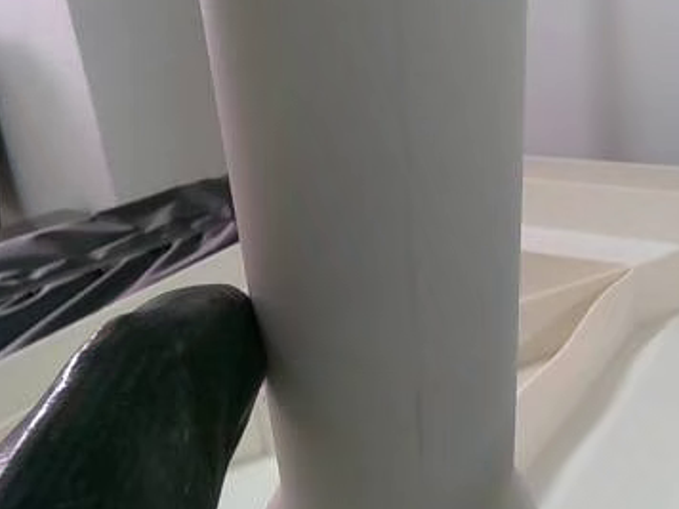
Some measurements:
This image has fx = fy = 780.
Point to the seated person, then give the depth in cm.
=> No seated person in view, so I can't say.
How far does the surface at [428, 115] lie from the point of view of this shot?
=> It's 7.6 cm away.
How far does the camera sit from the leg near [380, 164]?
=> Depth: 7.8 cm.
